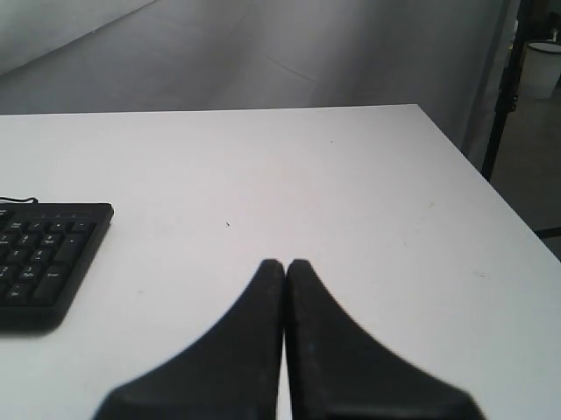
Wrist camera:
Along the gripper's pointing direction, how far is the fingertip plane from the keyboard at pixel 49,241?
23.4 cm
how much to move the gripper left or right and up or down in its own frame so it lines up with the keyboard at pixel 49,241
19.5 cm left, 9.5 cm down
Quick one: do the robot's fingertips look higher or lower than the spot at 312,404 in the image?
higher
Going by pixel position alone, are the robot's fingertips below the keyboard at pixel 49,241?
yes
